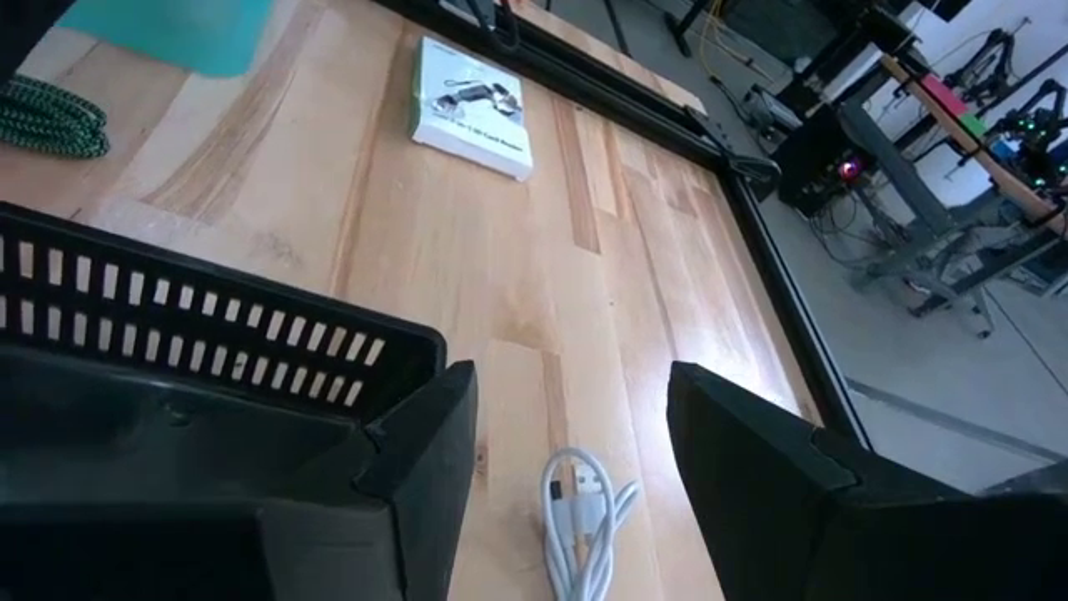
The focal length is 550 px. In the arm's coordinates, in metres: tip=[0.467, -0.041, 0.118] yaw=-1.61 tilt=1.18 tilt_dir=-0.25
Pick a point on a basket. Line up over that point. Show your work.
Basket: pixel (117, 301)
Where the gripper would land: (393, 575)
Error right in the image ≈ -0.111 m
Error up in the image ≈ 0.053 m
Image right, in the arm's axes = (cos(yaw), sin(yaw)) = (cos(-1.61), sin(-1.61)) = (-0.039, -0.999)
Image up, in the arm's axes = (-sin(yaw), cos(yaw)) = (0.999, -0.039)
Move = error right × image right + error up × image up = -0.111 × (-0.039, -0.999) + 0.053 × (0.999, -0.039) = (0.057, 0.109) m
Goal = tip + move = (0.467, -0.041) + (0.057, 0.109) = (0.524, 0.068) m
Distance to move = √(0.057² + 0.109²) = 0.123 m
Lined up before the move (within 0.02 m)? 0.123 ≥ 0.02, so no
